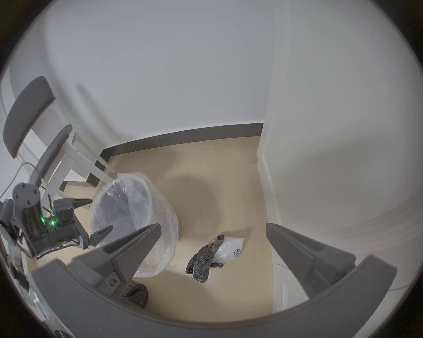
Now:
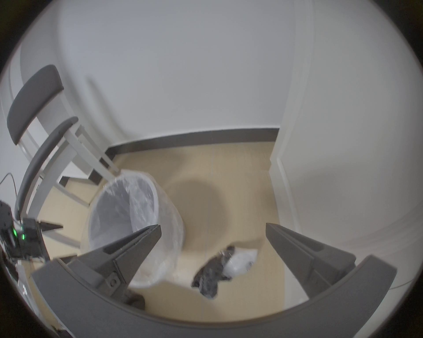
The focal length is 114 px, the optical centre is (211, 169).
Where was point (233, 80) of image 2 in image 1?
[218, 78]
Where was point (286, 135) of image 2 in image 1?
[269, 131]
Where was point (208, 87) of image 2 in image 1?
[195, 87]
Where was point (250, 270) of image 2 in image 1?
[240, 257]
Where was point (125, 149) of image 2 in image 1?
[119, 150]
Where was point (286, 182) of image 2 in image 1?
[269, 176]
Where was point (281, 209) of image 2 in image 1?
[267, 201]
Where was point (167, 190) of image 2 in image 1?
[161, 188]
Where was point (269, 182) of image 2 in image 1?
[257, 176]
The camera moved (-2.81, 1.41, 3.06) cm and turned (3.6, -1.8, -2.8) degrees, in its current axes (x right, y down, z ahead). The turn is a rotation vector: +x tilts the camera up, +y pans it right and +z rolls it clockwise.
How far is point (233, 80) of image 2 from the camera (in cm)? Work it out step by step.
Same point in image 1: (218, 78)
Lens distortion: too large to triangulate
Estimated depth ≈ 37.1 cm
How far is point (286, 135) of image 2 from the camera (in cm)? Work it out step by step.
Same point in image 1: (269, 131)
Lens distortion: too large to triangulate
Estimated depth ≈ 26.7 cm
